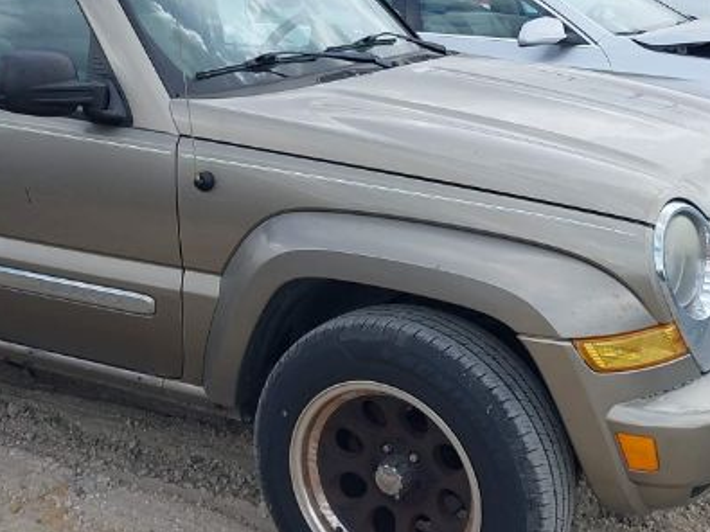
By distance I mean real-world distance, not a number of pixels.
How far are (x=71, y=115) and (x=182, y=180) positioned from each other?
0.41m

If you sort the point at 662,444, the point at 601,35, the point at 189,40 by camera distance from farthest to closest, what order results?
the point at 601,35 → the point at 189,40 → the point at 662,444

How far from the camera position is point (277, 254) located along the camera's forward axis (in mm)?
3620

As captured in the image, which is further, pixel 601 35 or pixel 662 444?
pixel 601 35

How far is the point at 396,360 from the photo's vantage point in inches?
135

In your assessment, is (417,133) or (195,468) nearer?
(417,133)

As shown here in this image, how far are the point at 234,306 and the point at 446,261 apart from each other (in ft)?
2.16

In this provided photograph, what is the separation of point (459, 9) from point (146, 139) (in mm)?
4774

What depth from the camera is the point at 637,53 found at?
777 centimetres

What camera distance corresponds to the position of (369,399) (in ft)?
11.9

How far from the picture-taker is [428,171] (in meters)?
3.54

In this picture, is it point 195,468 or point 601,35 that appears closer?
point 195,468

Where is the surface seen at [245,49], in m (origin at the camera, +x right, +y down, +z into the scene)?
(-0.34, -0.67, 4.17)

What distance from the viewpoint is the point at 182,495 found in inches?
176

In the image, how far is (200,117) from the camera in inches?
149

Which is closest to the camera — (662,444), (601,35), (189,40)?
(662,444)

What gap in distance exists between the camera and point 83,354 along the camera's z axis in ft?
13.7

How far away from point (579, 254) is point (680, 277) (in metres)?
0.28

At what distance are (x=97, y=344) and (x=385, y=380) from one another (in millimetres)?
1053

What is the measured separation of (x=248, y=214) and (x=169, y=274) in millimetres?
332

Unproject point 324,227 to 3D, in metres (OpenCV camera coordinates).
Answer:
(-0.08, -0.10, 3.59)

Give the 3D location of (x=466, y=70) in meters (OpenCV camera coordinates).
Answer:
(0.36, -0.64, 4.49)

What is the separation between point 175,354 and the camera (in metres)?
3.95
